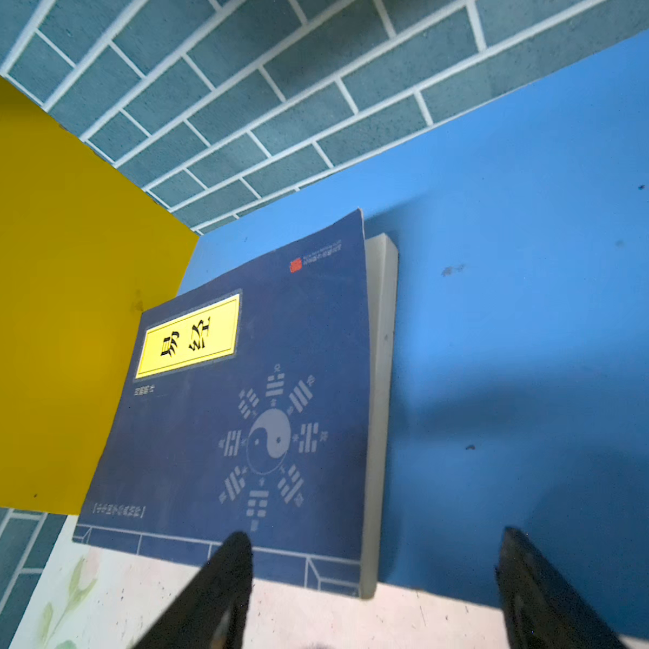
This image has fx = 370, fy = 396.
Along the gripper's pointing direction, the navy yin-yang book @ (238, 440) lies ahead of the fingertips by 6 centimeters.
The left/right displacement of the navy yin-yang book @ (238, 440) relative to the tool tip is 6 centimeters left.
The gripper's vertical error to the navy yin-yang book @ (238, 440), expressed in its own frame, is 2 centimeters down.
